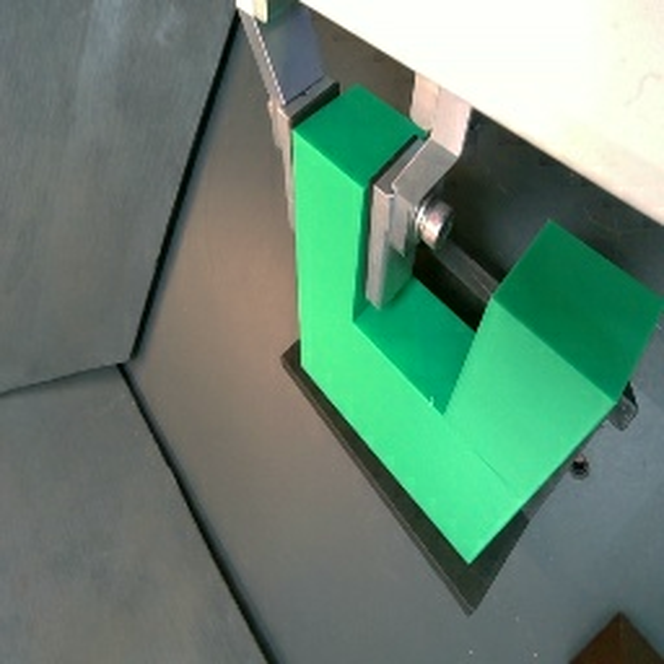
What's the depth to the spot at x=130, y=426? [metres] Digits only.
0.335
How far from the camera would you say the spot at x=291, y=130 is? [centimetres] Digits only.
12.7
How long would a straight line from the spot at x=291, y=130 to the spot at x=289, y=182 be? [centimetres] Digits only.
1.5
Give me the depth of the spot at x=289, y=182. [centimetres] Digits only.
13.9
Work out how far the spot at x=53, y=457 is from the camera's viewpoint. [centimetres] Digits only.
32.6
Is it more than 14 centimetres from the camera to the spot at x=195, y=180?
yes
